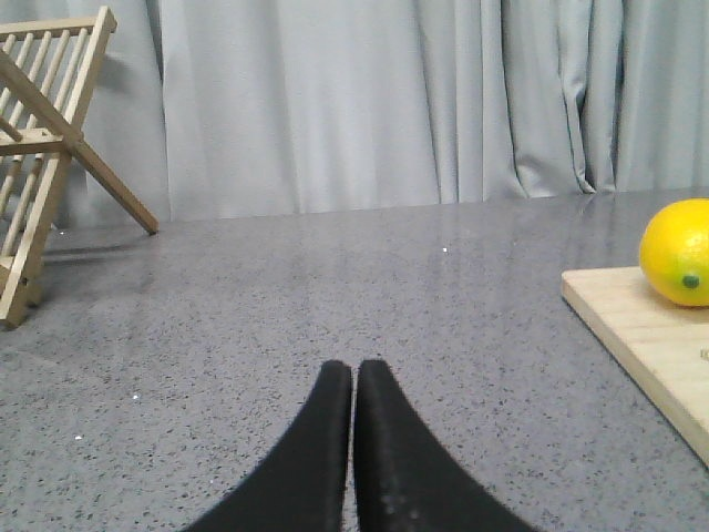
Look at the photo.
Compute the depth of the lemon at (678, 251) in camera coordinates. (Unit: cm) Estimated at 33.0 centimetres.
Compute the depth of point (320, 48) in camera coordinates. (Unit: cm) Estimated at 70.2 centimetres.
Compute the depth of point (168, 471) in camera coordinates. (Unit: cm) Estimated at 26.8 centimetres.
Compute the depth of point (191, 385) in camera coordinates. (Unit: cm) Estimated at 34.4 centimetres.
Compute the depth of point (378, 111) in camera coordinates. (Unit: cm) Estimated at 71.7 centimetres.
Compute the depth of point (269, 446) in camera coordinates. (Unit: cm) Estimated at 28.0 centimetres.
